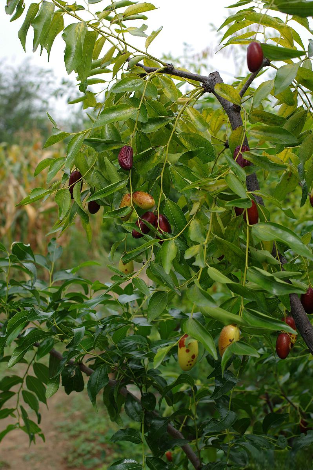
what length is the cluster of jujube fruit seen at x=286, y=338 Answer: That's around 40 millimetres.
what length is the green leaf seen at x=271, y=282 Answer: That's around 47 millimetres.
what length is the jujube fruit seen at x=187, y=353 Answer: That's around 32 millimetres.
Planning a pinch grasp on the jujube fruit seen at x=187, y=353: how wide is it? Answer: About 18 millimetres.
Before I do anything, I need to know how wide the cluster of jujube fruit seen at x=286, y=338 is. Answer: Around 17 millimetres, I'd say.
